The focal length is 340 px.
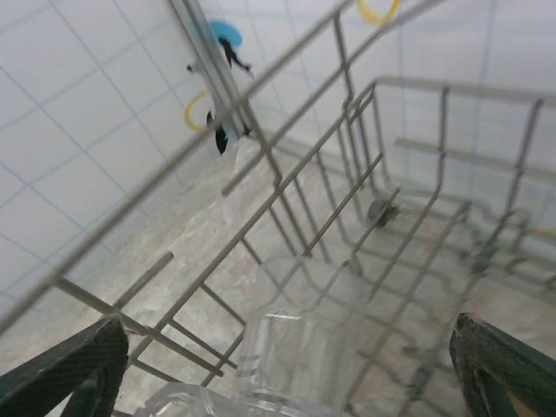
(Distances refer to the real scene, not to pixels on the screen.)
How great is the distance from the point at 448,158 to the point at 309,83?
198mm

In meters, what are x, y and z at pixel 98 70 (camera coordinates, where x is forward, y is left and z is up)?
(0.466, 0.253, 0.191)

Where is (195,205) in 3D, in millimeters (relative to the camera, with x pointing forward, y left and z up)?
(523, 133, 5)

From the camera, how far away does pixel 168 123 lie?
1.857 ft

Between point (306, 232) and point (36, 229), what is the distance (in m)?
0.393

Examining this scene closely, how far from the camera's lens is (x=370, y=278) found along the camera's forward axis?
1.164ft

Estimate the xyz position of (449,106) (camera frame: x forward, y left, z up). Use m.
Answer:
(0.324, -0.162, 0.099)

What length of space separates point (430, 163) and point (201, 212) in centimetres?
32.0

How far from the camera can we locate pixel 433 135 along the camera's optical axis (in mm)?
363

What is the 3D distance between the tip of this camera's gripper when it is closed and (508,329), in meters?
0.277

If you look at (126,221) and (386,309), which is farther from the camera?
(126,221)

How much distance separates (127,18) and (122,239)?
31.8cm

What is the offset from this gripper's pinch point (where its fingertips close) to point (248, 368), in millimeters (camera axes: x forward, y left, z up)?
(119, 23, -66)

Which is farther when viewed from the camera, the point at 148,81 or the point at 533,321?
the point at 148,81

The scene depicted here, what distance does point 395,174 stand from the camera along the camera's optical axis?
1.485ft

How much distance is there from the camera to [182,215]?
517 mm

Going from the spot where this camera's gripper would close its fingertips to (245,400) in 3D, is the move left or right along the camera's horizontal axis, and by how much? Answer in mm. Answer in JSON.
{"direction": "left", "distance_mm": 24}

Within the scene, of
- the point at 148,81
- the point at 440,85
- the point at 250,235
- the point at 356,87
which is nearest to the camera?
the point at 440,85

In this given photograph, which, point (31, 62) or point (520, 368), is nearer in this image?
point (520, 368)

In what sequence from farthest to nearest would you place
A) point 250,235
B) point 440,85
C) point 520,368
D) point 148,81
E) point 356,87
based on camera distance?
1. point 148,81
2. point 250,235
3. point 356,87
4. point 440,85
5. point 520,368

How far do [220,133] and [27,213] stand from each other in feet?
1.089

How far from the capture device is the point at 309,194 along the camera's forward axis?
0.462 m

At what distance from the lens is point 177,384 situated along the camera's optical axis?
0.209 m

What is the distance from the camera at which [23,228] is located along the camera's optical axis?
1.569 ft

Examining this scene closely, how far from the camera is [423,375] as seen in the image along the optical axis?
0.280 metres

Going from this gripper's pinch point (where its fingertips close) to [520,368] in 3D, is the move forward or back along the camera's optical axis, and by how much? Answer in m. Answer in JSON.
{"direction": "back", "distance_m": 0.028}

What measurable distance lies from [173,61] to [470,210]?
1.548 ft
